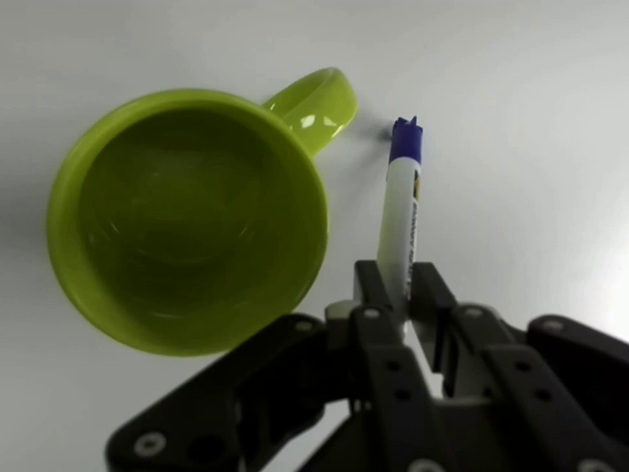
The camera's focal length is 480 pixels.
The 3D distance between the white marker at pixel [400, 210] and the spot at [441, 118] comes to 102 mm.
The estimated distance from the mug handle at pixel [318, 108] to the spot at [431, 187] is 128 mm.
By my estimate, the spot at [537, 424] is 80 mm from the camera.
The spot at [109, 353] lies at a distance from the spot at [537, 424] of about 212 mm.
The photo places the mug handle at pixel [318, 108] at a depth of 162 mm.
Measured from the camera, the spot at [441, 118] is 263 mm away.
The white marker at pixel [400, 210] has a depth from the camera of 184 mm.
